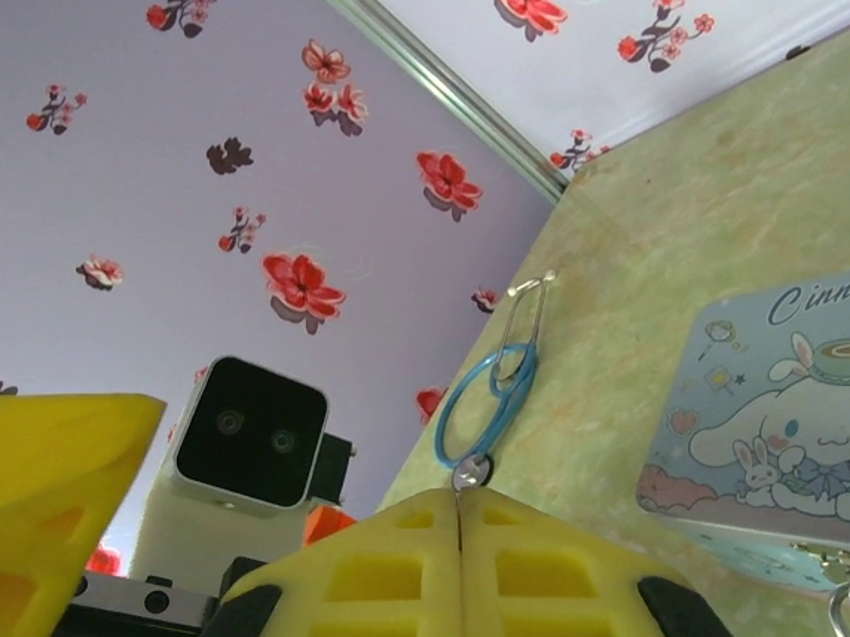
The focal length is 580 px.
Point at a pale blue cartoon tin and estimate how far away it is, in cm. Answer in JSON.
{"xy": [786, 446], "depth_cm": 23.6}
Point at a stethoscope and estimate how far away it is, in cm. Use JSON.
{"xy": [471, 468], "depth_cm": 55.3}
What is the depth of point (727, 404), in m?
0.273
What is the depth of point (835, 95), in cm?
48.6
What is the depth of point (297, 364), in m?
0.746
